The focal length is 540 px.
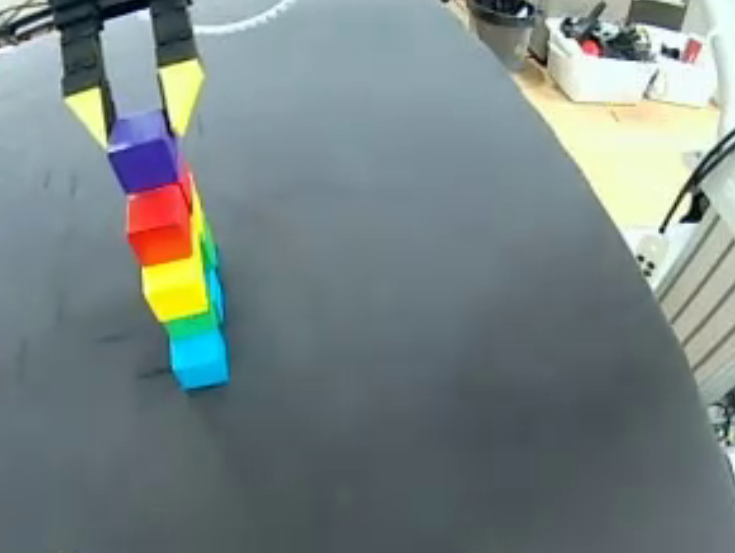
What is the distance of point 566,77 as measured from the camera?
1.84m

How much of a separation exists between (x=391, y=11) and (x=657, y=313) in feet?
1.69

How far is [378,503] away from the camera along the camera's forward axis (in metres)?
0.29

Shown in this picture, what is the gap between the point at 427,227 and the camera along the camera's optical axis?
0.42 meters

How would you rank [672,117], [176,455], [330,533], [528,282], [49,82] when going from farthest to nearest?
1. [672,117]
2. [49,82]
3. [528,282]
4. [176,455]
5. [330,533]

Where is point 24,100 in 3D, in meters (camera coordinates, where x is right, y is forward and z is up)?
(-0.435, 0.578, 0.258)

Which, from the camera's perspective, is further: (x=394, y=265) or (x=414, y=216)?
(x=414, y=216)

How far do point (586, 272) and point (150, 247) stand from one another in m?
0.32

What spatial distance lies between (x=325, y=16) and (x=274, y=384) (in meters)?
0.53

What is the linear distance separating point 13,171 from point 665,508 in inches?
26.17

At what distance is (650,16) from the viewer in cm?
193.8

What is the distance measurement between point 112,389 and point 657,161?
1927mm

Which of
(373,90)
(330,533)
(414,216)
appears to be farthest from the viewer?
(373,90)

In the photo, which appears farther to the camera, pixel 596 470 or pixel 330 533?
pixel 596 470

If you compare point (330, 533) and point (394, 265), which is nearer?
point (330, 533)

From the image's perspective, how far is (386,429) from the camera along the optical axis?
1.043 feet

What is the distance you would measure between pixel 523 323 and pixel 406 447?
0.413 ft

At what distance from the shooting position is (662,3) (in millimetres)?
1894

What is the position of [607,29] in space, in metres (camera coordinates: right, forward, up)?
(0.970, 1.811, 1.006)

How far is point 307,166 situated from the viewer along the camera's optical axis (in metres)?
0.46

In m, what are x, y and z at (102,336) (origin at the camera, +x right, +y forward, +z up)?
(-0.192, 0.354, -0.039)

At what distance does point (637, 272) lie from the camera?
403 millimetres

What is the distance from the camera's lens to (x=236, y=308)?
0.37m
